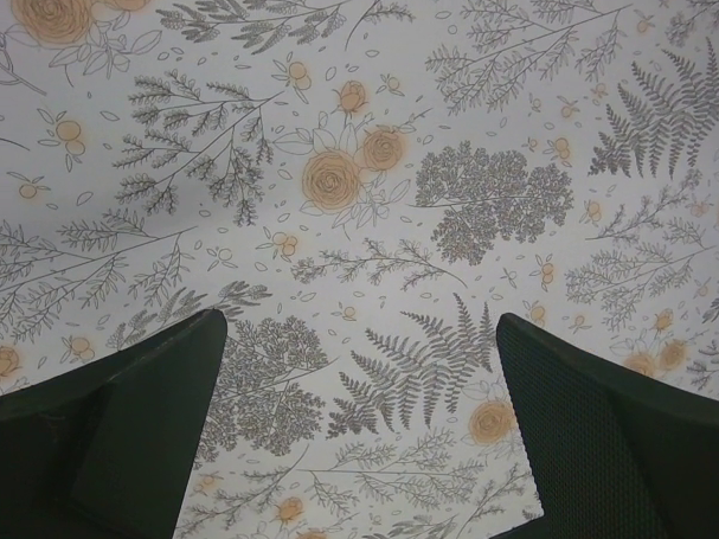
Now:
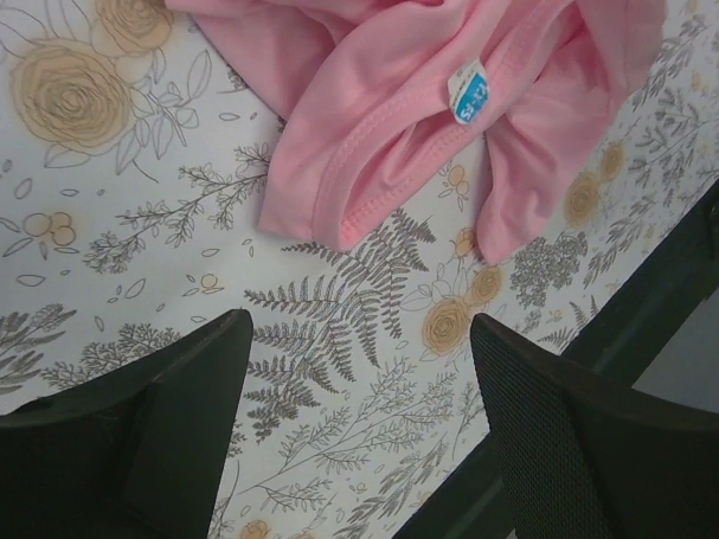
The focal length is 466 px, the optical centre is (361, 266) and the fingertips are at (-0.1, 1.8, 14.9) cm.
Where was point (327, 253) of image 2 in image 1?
[428, 327]
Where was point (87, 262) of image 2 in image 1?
[292, 269]
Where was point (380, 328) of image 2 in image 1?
[442, 399]
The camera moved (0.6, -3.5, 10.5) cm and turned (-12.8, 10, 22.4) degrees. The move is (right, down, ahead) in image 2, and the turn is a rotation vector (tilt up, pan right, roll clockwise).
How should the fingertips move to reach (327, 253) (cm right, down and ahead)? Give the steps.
Match in image 1: (428, 327)
Lens distortion: small
Corrected for the turn = (428, 327) rotated by (12.8, -10, -22.4) degrees = (346, 211)
Parallax in y = 211 - 253 = -42 px
Pixels from centre = 211 - 266 = -55 px
Depth = (focal length * move down - pixels from centre * move ahead) / parallax = (466 * (-3.5) - (-55) * 10.5) / (-42) = (-1631 - (-577.5)) / (-42) = -1053.5 / (-42) = 25.1 cm
Right of the camera = (x - centre x) * depth / focal length = (327 - 361) * 25.1 / 466 = -1.8 cm
Down from the camera = (y - centre y) * depth / focal length = (253 - 266) * 25.1 / 466 = -0.7 cm
From the fingertips = (right, down, depth) - fingertips = (-1.8, -0.7, 25.1) - (-0.1, 1.8, 14.9) = (-1.7, -2.5, 10.2) cm
Between the fingers? no
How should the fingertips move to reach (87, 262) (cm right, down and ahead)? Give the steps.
Match in image 1: (292, 269)
Lens distortion: small
Corrected for the turn = (292, 269) rotated by (12.8, -10, -22.4) degrees = (192, 208)
Parallax in x = 192 - 87 = 105 px
Pixels from centre = 192 - 361 = -169 px
Depth = (focal length * move right - pixels from centre * move ahead) / parallax = (466 * 0.6 - (-169) * 10.5) / 105 = (279.6 - (-1774.5)) / 105 = 2054.1 / 105 = 19.6 cm
Right of the camera = (x - centre x) * depth / focal length = (87 - 361) * 19.6 / 466 = -11.5 cm
Down from the camera = (y - centre y) * depth / focal length = (262 - 266) * 19.6 / 466 = -0.2 cm
From the fingertips = (right, down, depth) - fingertips = (-11.5, -0.2, 19.6) - (-0.1, 1.8, 14.9) = (-11.4, -2.0, 4.7) cm
Between the fingers? no
